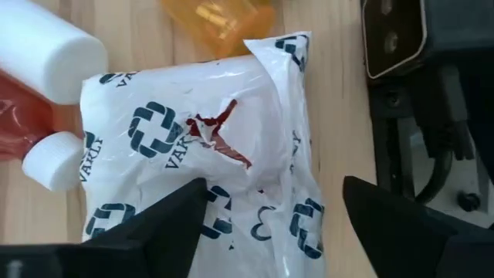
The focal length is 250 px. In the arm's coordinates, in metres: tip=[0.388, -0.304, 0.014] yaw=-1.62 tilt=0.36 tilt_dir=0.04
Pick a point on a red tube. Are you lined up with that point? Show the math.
Red tube: pixel (18, 116)
Going straight down, the gripper lands at: (272, 185)
Gap right in the picture ≈ -0.124 m
Gap up in the picture ≈ 0.031 m
Picture right, in the arm's axes = (cos(yaw), sin(yaw)) = (cos(-1.62), sin(-1.62)) = (-0.049, -0.999)
Picture up, in the arm's axes = (-sin(yaw), cos(yaw)) = (0.999, -0.049)
Move = gap right × picture right + gap up × picture up = -0.124 × (-0.049, -0.999) + 0.031 × (0.999, -0.049) = (0.037, 0.122) m
Target = tip + move = (0.388, -0.304) + (0.037, 0.122) = (0.425, -0.182) m
Length of the move = √(0.037² + 0.122²) = 0.127 m
Lined up (within 0.02 m)? 0.127 ≥ 0.02, so no
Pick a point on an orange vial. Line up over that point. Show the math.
Orange vial: pixel (220, 18)
Going straight down, the gripper lands at: (272, 185)
Gap right in the picture ≈ -0.023 m
Gap up in the picture ≈ 0.073 m
Picture right, in the arm's axes = (cos(yaw), sin(yaw)) = (cos(-1.62), sin(-1.62)) = (-0.049, -0.999)
Picture up, in the arm's axes = (-sin(yaw), cos(yaw)) = (0.999, -0.049)
Move = gap right × picture right + gap up × picture up = -0.023 × (-0.049, -0.999) + 0.073 × (0.999, -0.049) = (0.074, 0.019) m
Target = tip + move = (0.388, -0.304) + (0.074, 0.019) = (0.462, -0.285) m
Length of the move = √(0.074² + 0.019²) = 0.076 m
Lined up already (within 0.02 m)? 0.076 ≥ 0.02, so no
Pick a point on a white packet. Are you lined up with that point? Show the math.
White packet: pixel (224, 147)
Going straight down, the gripper lands at: (272, 185)
Gap right in the picture ≈ -0.018 m
Gap up in the picture ≈ 0.017 m
Picture right, in the arm's axes = (cos(yaw), sin(yaw)) = (cos(-1.62), sin(-1.62)) = (-0.049, -0.999)
Picture up, in the arm's axes = (-sin(yaw), cos(yaw)) = (0.999, -0.049)
Move = gap right × picture right + gap up × picture up = -0.018 × (-0.049, -0.999) + 0.017 × (0.999, -0.049) = (0.018, 0.017) m
Target = tip + move = (0.388, -0.304) + (0.018, 0.017) = (0.406, -0.287) m
Length of the move = √(0.018² + 0.017²) = 0.025 m
Lined up (within 0.02 m)? 0.025 ≥ 0.02, so no
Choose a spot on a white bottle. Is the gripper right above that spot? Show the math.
White bottle: pixel (46, 42)
Going straight down, the gripper lands at: (272, 185)
Gap right in the picture ≈ -0.096 m
Gap up in the picture ≈ 0.060 m
Picture right, in the arm's axes = (cos(yaw), sin(yaw)) = (cos(-1.62), sin(-1.62)) = (-0.049, -0.999)
Picture up, in the arm's axes = (-sin(yaw), cos(yaw)) = (0.999, -0.049)
Move = gap right × picture right + gap up × picture up = -0.096 × (-0.049, -0.999) + 0.060 × (0.999, -0.049) = (0.065, 0.093) m
Target = tip + move = (0.388, -0.304) + (0.065, 0.093) = (0.453, -0.211) m
Length of the move = √(0.065² + 0.093²) = 0.113 m
Lined up (within 0.02 m)? 0.113 ≥ 0.02, so no
